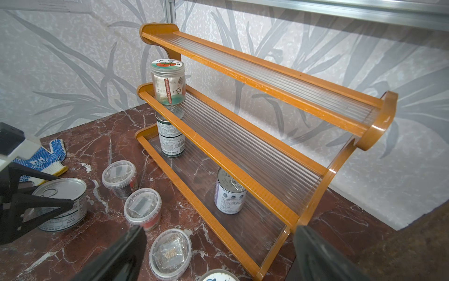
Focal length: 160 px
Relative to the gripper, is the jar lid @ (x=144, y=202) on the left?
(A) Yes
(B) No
(A)
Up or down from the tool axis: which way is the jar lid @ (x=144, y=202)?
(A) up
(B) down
(B)
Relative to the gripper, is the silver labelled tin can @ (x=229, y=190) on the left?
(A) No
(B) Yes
(A)
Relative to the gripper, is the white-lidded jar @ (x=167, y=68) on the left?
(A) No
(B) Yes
(B)
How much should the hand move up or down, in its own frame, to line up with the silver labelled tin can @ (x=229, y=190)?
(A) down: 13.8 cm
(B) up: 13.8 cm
(A)
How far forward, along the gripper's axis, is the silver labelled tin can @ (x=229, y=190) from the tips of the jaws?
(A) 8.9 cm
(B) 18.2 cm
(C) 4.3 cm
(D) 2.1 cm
(B)
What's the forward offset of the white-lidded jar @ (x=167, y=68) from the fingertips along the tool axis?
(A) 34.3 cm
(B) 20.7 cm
(A)
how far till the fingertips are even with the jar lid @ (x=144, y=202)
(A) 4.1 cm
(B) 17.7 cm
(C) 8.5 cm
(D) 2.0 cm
(B)
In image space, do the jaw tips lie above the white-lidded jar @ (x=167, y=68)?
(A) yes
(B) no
(B)
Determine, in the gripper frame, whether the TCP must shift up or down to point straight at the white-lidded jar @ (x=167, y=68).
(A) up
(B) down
(A)
